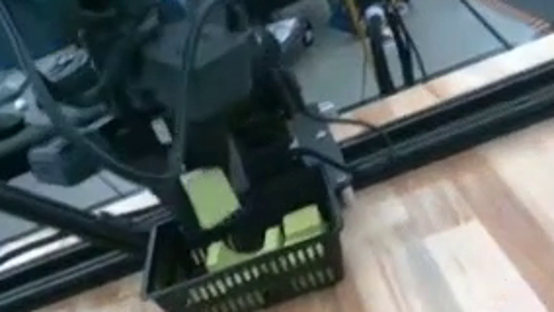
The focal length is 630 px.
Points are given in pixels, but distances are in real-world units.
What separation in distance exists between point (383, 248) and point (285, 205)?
0.288ft

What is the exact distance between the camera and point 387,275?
1.485 feet

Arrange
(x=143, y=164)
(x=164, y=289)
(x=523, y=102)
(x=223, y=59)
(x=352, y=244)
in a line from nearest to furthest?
(x=223, y=59) → (x=143, y=164) → (x=164, y=289) → (x=352, y=244) → (x=523, y=102)

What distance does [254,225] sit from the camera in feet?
1.669

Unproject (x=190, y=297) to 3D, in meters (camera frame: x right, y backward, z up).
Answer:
(-0.063, -0.448, -0.103)

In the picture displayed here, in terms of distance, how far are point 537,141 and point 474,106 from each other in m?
0.079

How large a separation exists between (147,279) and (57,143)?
0.449 feet

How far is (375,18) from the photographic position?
137.2 centimetres

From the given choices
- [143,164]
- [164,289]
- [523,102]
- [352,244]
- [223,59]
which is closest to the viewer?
[223,59]

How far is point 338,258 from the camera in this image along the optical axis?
451 mm

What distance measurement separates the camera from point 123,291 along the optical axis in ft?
1.850

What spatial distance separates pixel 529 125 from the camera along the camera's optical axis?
0.568m

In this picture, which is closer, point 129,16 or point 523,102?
point 129,16

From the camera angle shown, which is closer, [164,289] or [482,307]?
[482,307]

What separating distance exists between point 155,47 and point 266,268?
0.169 meters

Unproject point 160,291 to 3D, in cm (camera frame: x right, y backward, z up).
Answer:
(-8.4, -44.3, -9.8)

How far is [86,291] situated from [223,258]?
175 mm

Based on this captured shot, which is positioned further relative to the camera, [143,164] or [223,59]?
[143,164]

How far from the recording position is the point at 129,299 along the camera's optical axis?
549 mm

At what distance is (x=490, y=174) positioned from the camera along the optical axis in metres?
0.521

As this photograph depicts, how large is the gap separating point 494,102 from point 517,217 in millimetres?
173

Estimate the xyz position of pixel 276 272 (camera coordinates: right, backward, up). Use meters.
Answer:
(-0.001, -0.447, -0.084)

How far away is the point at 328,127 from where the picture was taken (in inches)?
26.09
